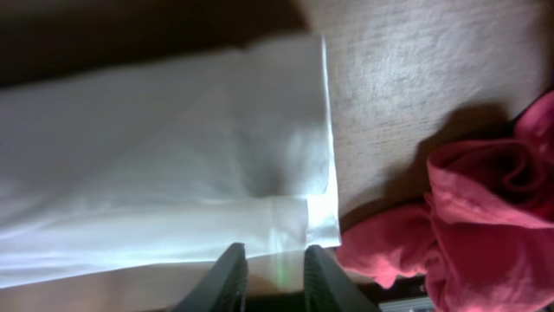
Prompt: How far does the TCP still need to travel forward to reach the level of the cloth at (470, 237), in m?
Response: 0.04

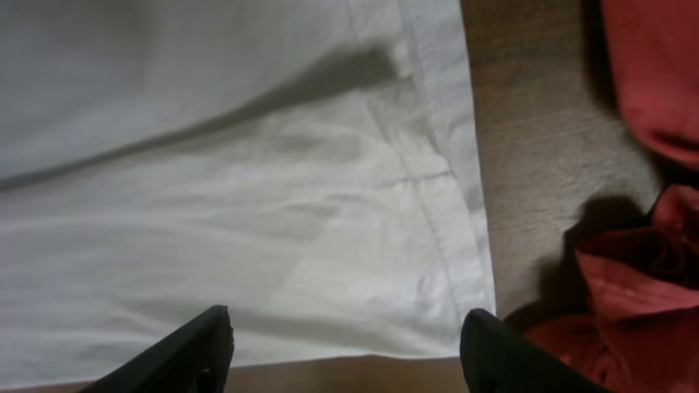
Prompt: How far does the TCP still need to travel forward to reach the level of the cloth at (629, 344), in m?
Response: 0.05

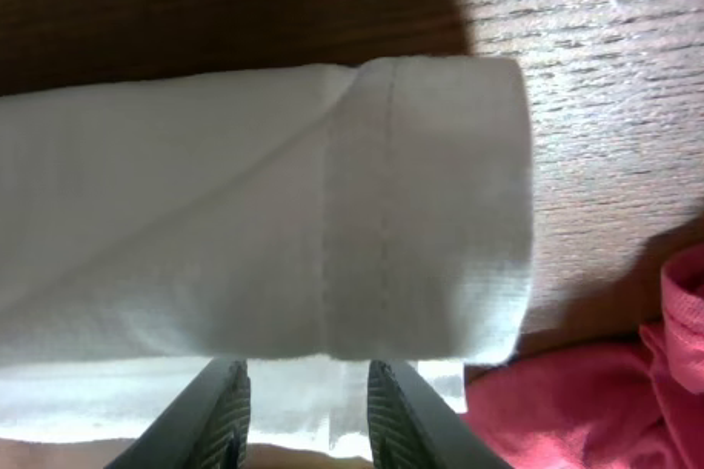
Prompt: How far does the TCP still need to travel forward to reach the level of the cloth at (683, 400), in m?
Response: 0.03

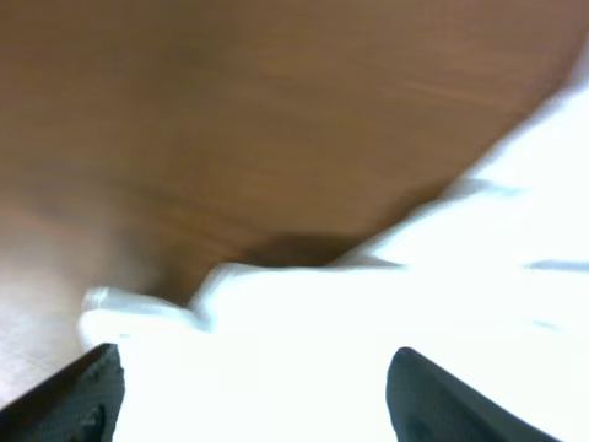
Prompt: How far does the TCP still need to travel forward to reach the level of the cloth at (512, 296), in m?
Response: 0.15

